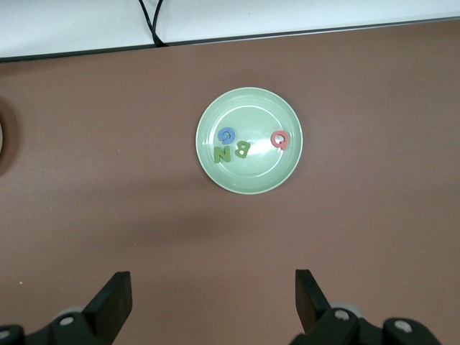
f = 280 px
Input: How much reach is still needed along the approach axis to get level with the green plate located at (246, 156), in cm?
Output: 37.4 centimeters.
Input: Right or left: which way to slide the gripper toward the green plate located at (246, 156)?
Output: Right, judging by the image.
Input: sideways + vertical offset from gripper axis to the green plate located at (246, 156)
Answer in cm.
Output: It's 4.3 centimeters right and 5.0 centimeters up.
